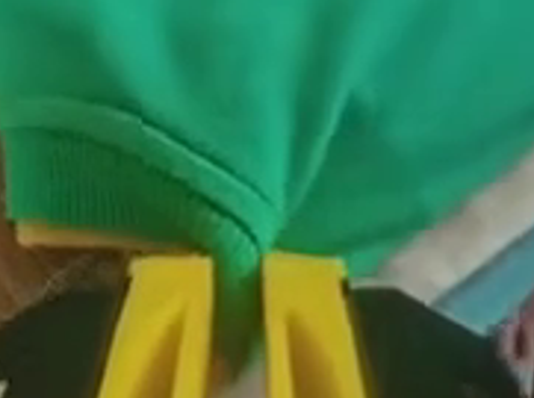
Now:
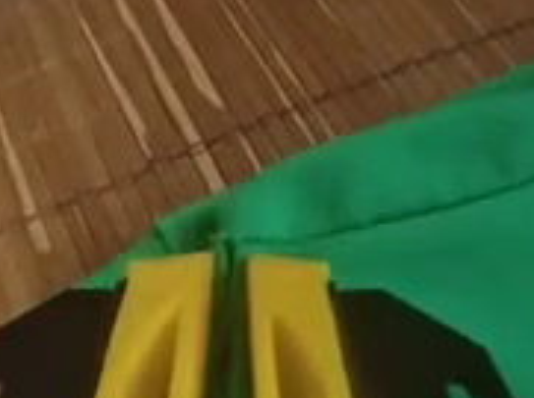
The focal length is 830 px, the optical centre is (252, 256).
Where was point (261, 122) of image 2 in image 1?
out of view
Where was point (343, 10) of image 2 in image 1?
out of view
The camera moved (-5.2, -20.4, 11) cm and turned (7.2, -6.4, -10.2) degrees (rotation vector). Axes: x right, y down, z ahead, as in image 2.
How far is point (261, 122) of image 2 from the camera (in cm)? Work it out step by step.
Match in image 1: out of view, so can't triangulate
Depth ≈ 28.5 cm
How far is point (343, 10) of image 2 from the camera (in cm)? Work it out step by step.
Match in image 1: out of view, so can't triangulate
Depth ≈ 30.8 cm
